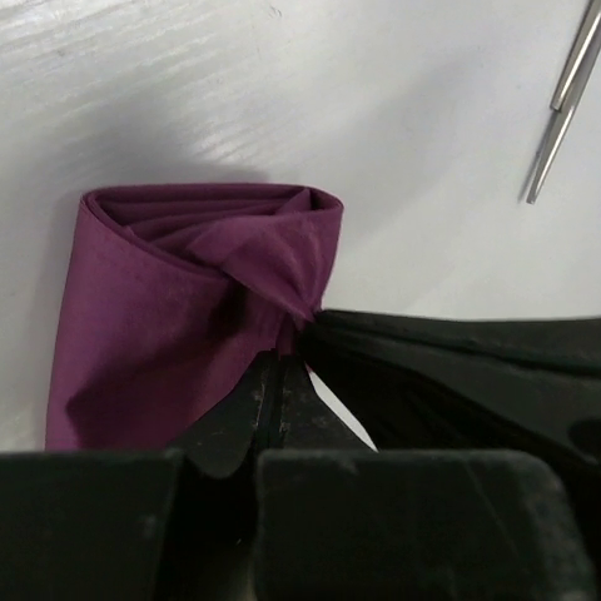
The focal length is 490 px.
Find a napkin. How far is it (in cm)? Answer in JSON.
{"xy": [193, 278], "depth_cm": 11.9}
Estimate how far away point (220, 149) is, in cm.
14.6
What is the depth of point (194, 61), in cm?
13.1
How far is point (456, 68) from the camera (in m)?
0.195
